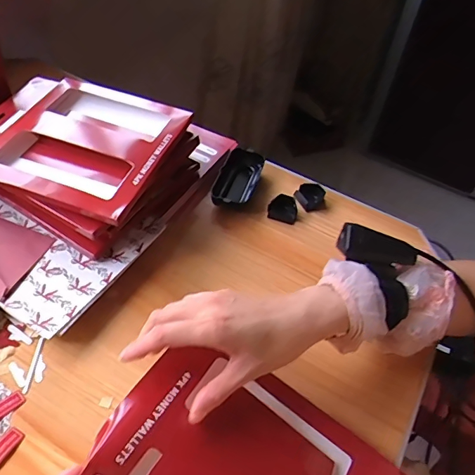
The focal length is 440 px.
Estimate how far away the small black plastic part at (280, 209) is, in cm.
58.5
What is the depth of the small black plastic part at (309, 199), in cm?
60.9
